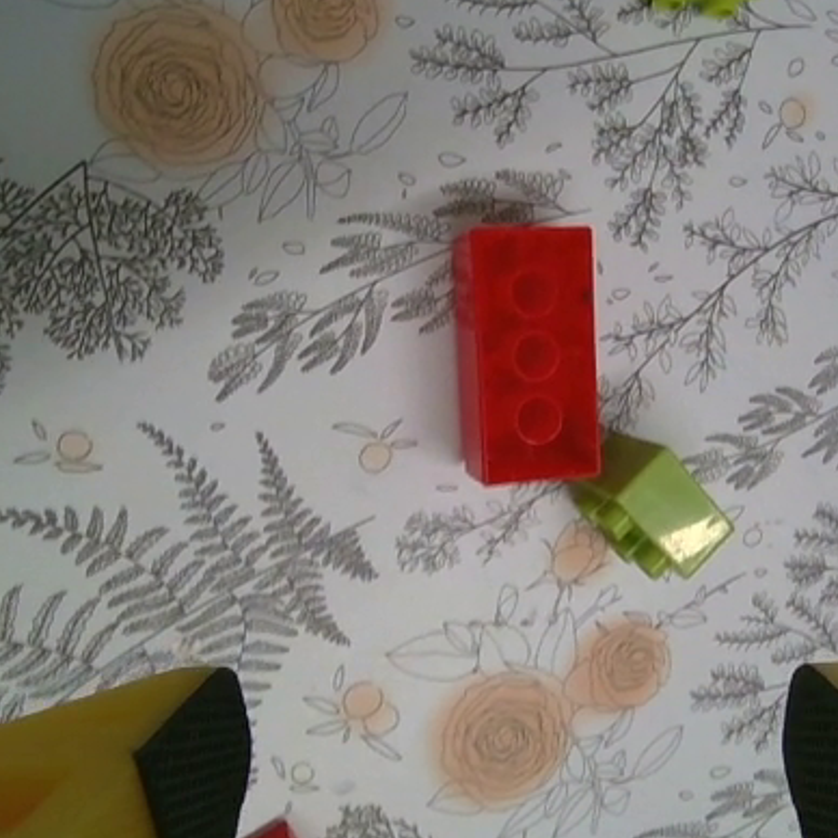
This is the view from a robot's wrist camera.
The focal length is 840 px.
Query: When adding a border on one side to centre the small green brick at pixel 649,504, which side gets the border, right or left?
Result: Right
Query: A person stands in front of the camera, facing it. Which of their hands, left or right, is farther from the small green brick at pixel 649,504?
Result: Right
